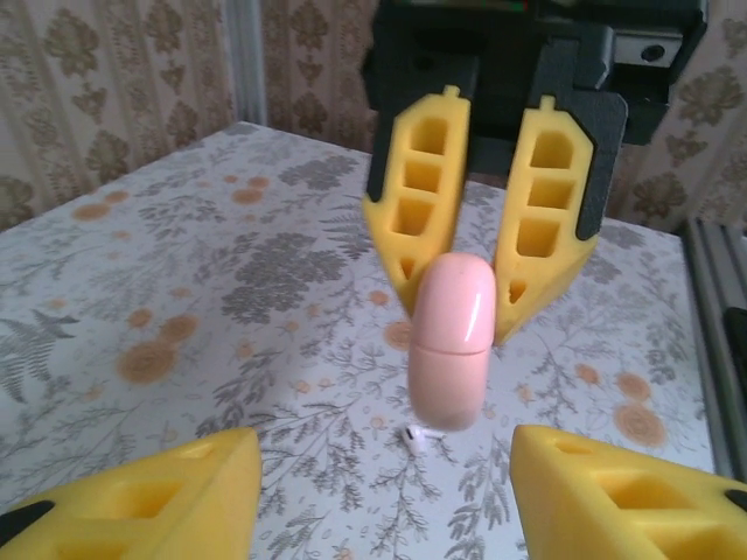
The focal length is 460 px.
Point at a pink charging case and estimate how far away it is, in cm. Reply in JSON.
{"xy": [455, 306], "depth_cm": 10.9}
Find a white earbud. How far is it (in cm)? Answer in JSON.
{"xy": [413, 434], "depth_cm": 32.2}
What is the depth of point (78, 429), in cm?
31.9
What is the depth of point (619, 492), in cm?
7.0
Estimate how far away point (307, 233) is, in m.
0.535
